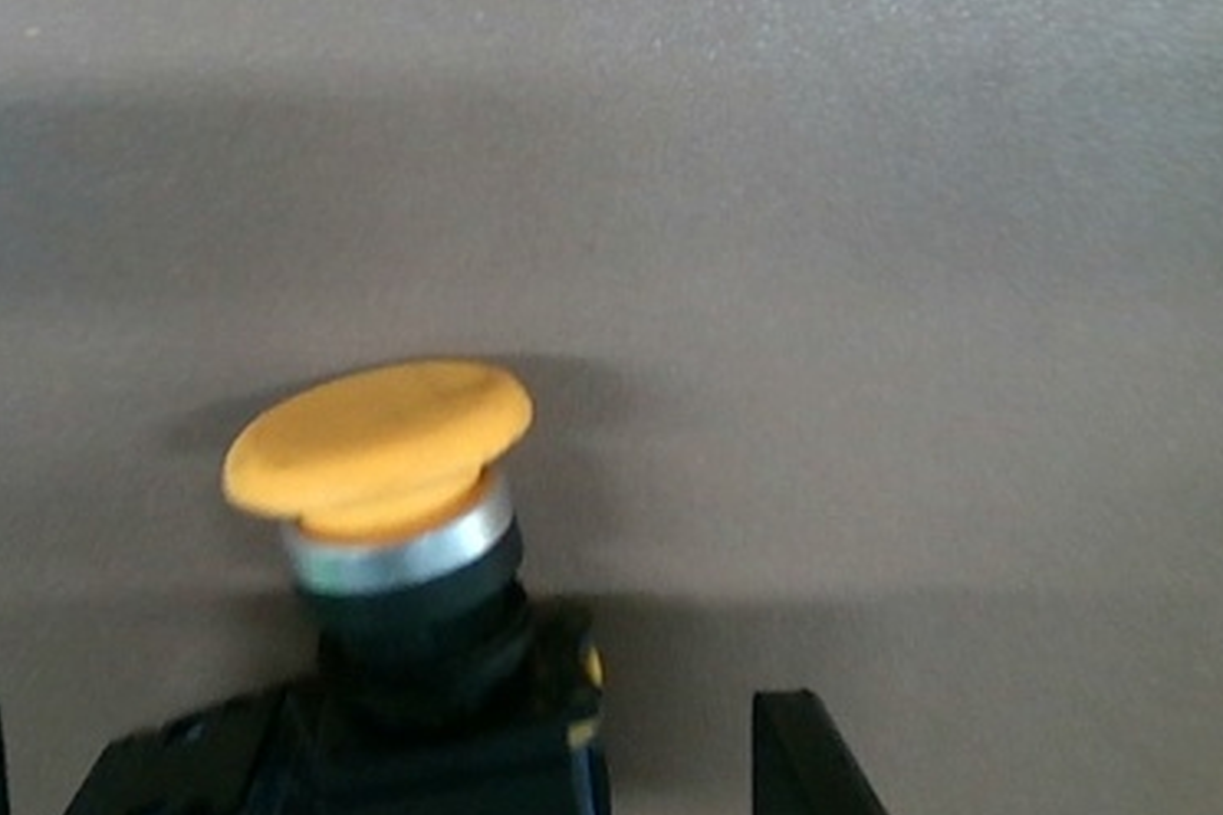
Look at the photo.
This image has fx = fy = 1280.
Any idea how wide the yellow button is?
Approx. 0.038m

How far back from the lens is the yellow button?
Approx. 0.152m

